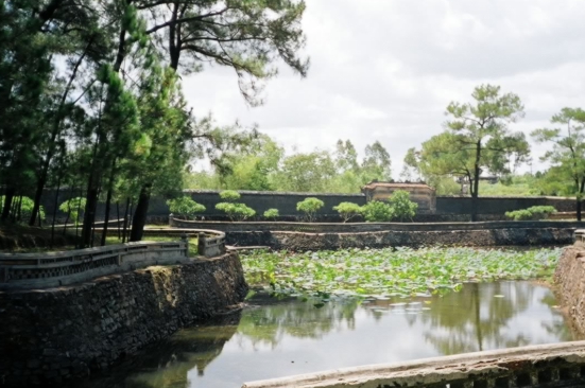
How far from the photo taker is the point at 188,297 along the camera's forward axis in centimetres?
1516

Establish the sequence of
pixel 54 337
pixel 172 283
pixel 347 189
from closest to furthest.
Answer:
pixel 54 337 < pixel 172 283 < pixel 347 189

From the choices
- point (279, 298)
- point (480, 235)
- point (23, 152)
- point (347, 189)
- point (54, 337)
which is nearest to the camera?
point (54, 337)

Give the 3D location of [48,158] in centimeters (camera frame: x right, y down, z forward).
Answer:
(-561, -82, 1397)

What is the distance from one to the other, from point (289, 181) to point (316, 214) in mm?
13237

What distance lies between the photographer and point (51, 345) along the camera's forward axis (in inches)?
383

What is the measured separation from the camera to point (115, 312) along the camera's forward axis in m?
11.6

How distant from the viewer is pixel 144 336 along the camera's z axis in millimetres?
12425

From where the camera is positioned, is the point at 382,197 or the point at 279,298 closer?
the point at 279,298

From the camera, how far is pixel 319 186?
164ft

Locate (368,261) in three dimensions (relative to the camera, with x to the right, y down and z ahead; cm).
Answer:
(334, 293, 2547)

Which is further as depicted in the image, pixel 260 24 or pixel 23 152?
pixel 260 24

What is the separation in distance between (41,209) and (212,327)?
50.4 feet

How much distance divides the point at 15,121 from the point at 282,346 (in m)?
6.76

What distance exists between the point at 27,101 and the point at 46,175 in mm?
3738

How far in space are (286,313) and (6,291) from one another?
782cm

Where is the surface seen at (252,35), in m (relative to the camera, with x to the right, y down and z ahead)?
(-1.26, -5.02, 18.66)

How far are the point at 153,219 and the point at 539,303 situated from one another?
2204 cm

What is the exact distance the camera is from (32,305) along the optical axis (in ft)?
31.8

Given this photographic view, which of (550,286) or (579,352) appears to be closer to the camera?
(579,352)

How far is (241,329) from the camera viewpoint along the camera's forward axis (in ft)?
47.0

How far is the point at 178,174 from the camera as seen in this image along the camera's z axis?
1891 cm

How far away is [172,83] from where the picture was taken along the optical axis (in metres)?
17.2
